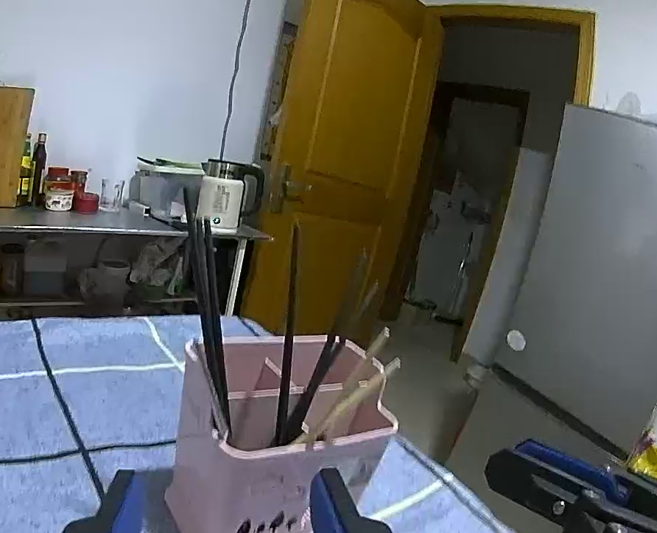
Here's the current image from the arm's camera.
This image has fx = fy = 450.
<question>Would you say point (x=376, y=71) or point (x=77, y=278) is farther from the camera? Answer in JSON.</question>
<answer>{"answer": "point (x=376, y=71)"}</answer>
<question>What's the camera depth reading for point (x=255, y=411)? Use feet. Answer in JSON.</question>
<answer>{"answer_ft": 1.0}</answer>
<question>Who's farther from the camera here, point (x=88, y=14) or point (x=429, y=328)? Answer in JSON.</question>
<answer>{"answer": "point (x=429, y=328)"}</answer>
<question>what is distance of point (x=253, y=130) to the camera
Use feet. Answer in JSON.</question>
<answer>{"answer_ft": 6.3}</answer>
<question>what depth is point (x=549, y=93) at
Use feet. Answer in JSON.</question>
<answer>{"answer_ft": 8.8}</answer>
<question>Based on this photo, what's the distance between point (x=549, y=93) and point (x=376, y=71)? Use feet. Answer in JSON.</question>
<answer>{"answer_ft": 5.3}</answer>
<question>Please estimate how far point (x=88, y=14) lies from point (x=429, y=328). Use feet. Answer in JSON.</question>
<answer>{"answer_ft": 10.9}</answer>
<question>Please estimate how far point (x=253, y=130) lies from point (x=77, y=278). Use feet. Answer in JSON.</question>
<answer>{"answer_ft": 3.2}</answer>
